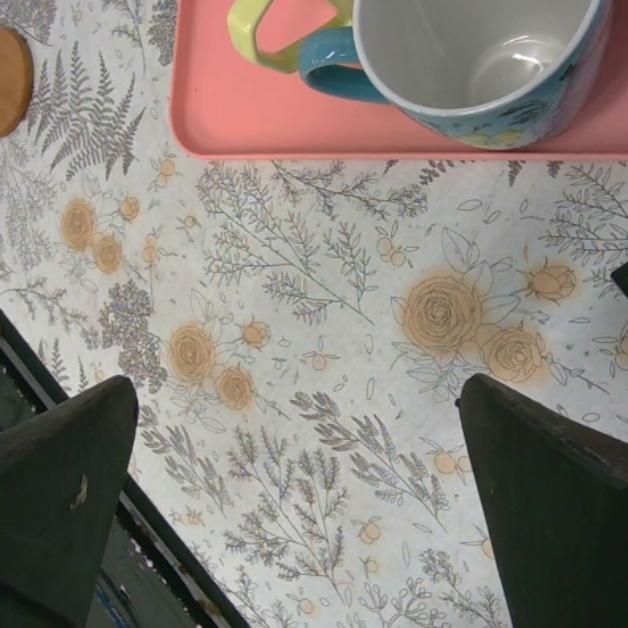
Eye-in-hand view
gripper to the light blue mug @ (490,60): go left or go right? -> Right.
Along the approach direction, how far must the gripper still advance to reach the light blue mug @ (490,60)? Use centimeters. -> 19 cm.
